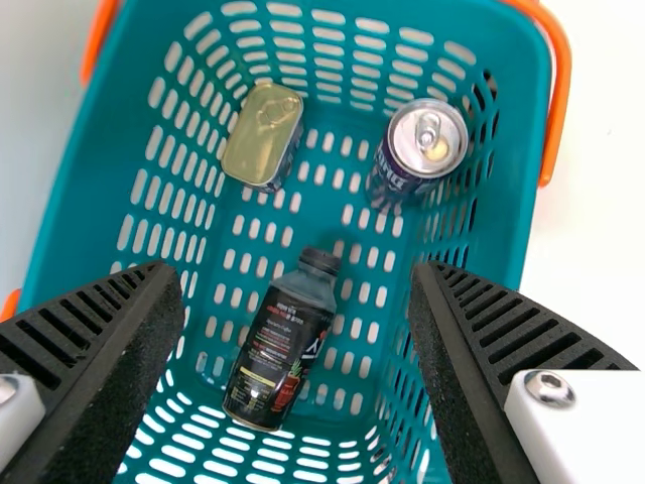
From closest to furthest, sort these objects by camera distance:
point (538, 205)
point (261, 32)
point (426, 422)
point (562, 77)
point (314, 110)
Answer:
point (562, 77) < point (426, 422) < point (538, 205) < point (261, 32) < point (314, 110)

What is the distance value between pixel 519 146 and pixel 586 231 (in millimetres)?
96

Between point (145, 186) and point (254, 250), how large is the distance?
0.150 m

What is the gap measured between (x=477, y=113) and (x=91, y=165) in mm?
263

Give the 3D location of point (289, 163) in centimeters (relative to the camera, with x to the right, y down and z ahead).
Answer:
(-3.3, -7.4, 40.4)

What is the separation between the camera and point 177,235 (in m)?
0.339

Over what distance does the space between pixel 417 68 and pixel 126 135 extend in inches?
8.92

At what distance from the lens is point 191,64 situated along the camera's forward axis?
30.0 cm

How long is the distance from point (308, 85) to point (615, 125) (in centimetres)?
25.4

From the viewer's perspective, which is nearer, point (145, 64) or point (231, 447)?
point (145, 64)

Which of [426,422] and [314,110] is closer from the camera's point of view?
[426,422]

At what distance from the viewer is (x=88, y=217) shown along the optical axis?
0.233 metres

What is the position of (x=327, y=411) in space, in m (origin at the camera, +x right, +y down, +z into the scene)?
(0.005, 0.175, 0.391)

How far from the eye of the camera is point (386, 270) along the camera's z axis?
1.331ft

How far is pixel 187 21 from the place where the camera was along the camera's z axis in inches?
10.96

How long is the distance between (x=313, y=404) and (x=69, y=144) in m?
0.311

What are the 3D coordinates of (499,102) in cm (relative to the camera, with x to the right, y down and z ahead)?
(11.7, -8.8, 25.7)

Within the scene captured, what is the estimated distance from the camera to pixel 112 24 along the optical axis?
0.226m

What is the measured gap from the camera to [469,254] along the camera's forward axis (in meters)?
0.256

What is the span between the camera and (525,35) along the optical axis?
23.2 cm

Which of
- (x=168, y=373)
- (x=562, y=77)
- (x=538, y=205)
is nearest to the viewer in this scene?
(x=562, y=77)

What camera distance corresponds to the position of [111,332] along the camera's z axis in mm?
85
